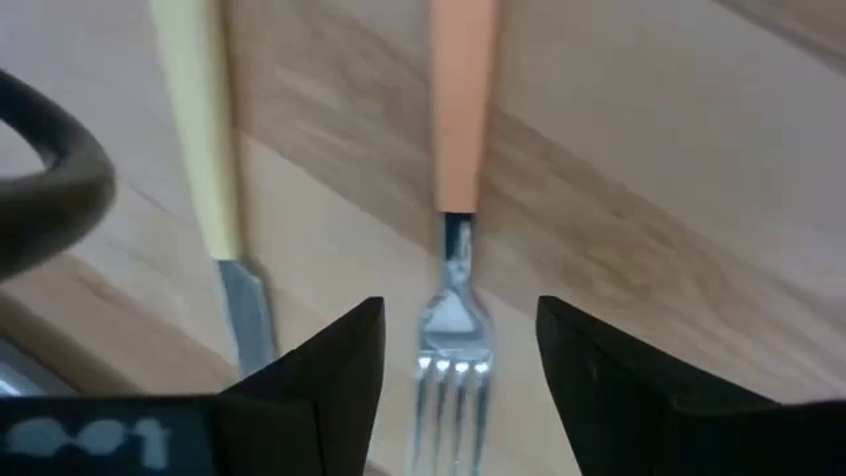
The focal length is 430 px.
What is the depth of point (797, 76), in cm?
9.4
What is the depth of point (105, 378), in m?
0.191
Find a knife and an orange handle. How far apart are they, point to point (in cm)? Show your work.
Knife: at (187, 19), depth ~ 11.8 cm
Orange handle: at (465, 66), depth ~ 10.8 cm
Gap across the image ~ 7.8 cm
Depth gap = 11.8 - 10.8 = 1.0 cm
Straight-line distance = sqrt(gap across the image**2 + depth gap**2) = sqrt(7.8**2 + 1.0**2) = 7.9 cm
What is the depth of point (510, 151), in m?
0.115
